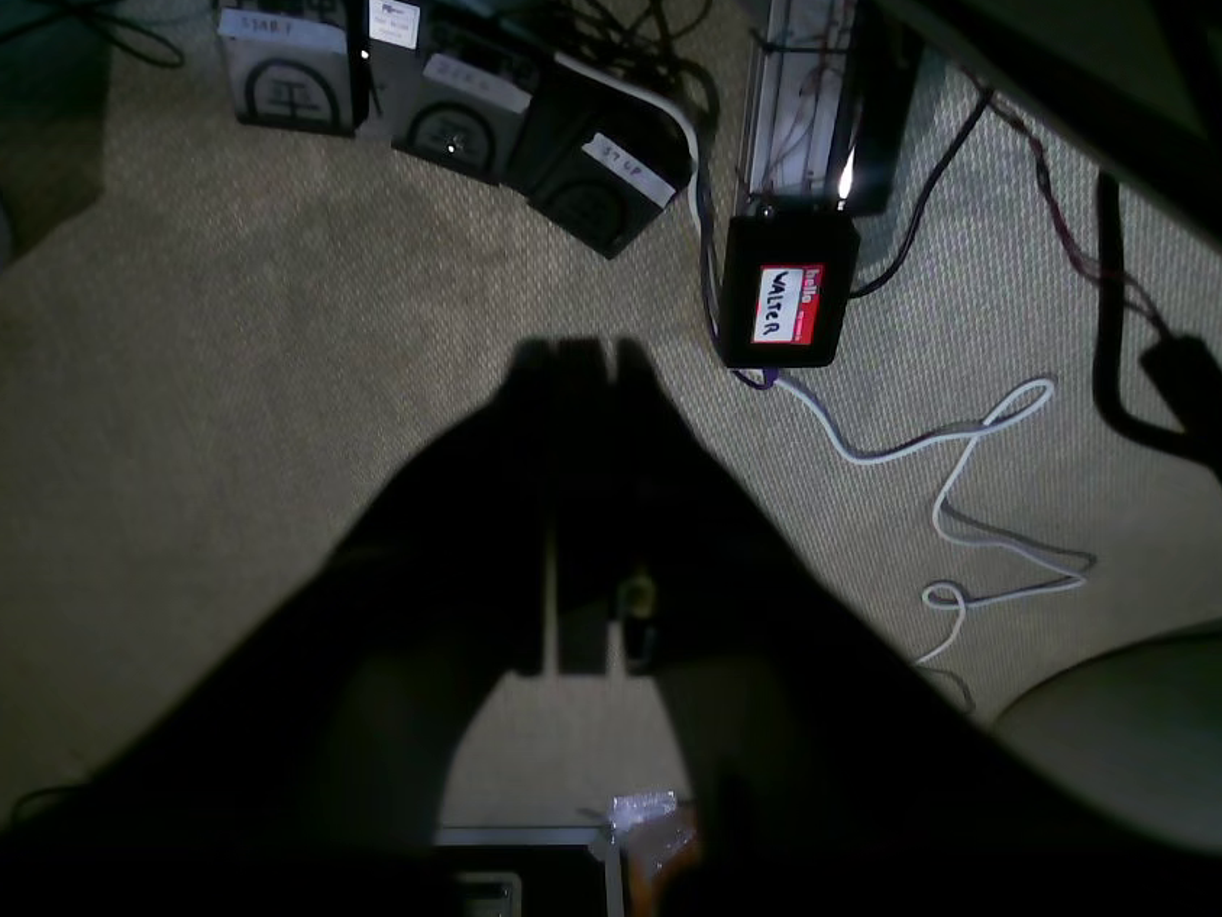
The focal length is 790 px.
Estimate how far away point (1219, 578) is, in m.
1.105
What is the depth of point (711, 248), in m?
0.721
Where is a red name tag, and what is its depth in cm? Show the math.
Location: (788, 303)
Endpoints: (782, 343), (792, 266)
Size in the image = √((792 − 782)² + (343 − 266)²) = 78 px
Real size ≈ 6.9 cm
Depth = focal length × real size / size in the image = 790 × 6.9 / 78 = 69.9 cm
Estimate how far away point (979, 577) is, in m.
1.084
